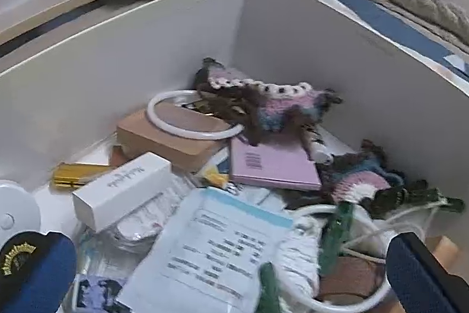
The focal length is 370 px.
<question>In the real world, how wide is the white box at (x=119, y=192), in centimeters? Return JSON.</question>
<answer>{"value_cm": 2.6}</answer>
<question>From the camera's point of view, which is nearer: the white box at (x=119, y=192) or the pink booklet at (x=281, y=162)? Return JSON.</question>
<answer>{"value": "white box"}</answer>
